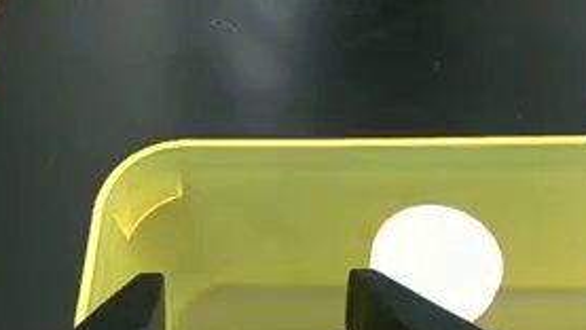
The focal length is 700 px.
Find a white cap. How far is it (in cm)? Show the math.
Pixel: (436, 250)
Endpoints: (386, 222), (498, 285)
Apparent span = √((498 - 386)² + (285 - 222)²) = 129 px
Real span ≈ 2.5 cm
Depth = focal length · real span / apparent span = 700 · 2.5 / 129 = 13.6 cm
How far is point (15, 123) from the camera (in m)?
0.249
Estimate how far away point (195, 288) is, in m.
0.204
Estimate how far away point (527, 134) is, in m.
0.225
